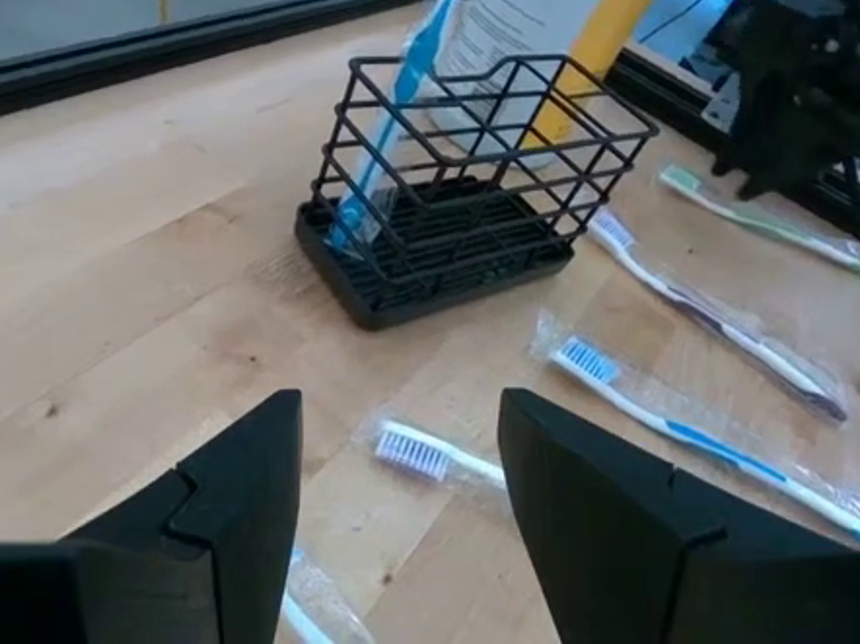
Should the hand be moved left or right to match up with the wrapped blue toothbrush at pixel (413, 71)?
Right
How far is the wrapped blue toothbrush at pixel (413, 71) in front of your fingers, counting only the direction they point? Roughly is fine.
20 centimeters
